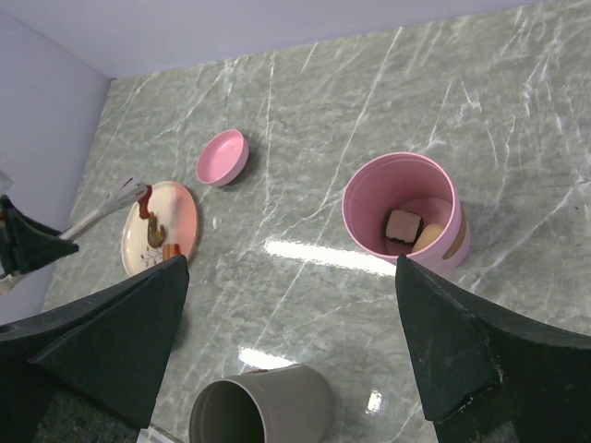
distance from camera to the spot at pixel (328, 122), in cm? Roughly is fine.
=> 59 centimeters
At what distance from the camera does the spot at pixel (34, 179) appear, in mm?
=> 858 millimeters
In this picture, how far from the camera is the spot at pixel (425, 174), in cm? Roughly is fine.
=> 39 centimeters
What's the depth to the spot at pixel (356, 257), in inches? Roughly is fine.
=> 20 inches
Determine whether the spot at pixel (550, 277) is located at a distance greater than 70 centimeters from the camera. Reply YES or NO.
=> NO
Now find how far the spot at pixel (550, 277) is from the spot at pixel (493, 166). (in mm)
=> 145 millimeters
